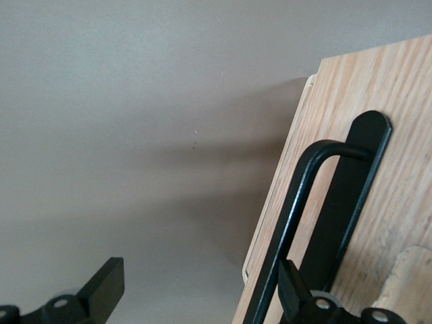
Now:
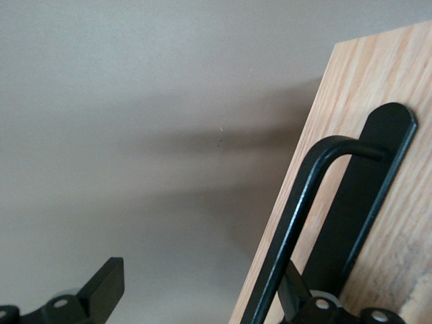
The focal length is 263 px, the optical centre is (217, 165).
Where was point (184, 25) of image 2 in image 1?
[156, 33]
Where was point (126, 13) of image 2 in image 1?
[99, 22]
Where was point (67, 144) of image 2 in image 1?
[44, 149]
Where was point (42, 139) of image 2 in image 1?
[19, 144]
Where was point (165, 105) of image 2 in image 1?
[140, 109]
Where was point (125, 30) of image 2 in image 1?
[99, 38]
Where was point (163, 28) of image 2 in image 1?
[135, 35]
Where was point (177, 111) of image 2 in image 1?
[152, 114]
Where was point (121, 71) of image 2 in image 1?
[96, 78]
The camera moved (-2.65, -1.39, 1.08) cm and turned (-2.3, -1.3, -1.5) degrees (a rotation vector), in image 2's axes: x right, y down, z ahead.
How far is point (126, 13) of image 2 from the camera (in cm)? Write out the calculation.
Match in image 1: (99, 22)
Lens distortion: small
Corrected for the turn = (99, 22) rotated by (2.3, 1.3, 1.5) degrees = (107, 6)
Shift in x = 107 - 126 = -19 px
Pixels from centre = 107 - 217 = -110 px
Depth = (focal length × move right - pixels from centre × move ahead) / shift = (263 × (-2.65) - (-110) × 1.08) / (-19) = (-696.95 - (-118.8)) / (-19) = -578.15 / (-19) = 30.4 cm
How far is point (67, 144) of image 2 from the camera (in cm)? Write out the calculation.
Match in image 1: (44, 149)
Lens distortion: small
Corrected for the turn = (44, 149) rotated by (2.3, 1.3, 1.5) degrees = (52, 134)
Shift in x = 52 - 67 = -15 px
Pixels from centre = 52 - 217 = -165 px
Depth = (focal length × move right - pixels from centre × move ahead) / shift = (263 × (-2.65) - (-165) × 1.08) / (-15) = (-696.95 - (-178.2)) / (-15) = -518.75 / (-15) = 34.6 cm
